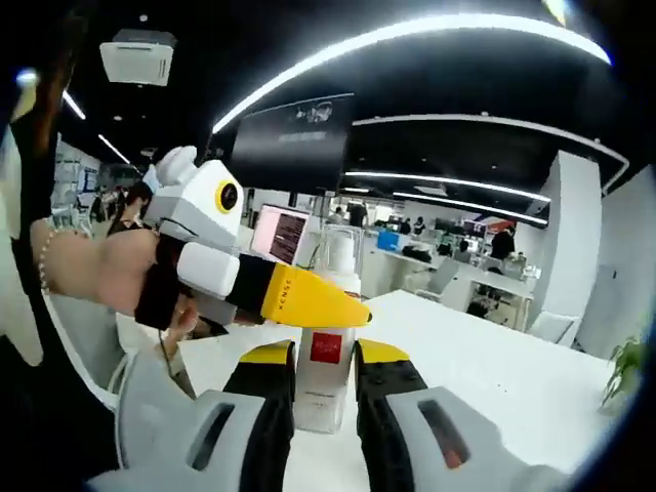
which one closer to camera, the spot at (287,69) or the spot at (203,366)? the spot at (203,366)
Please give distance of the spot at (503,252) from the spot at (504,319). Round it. about 1.4 m
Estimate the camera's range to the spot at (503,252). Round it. about 3.2 m
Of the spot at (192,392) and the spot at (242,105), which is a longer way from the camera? the spot at (242,105)
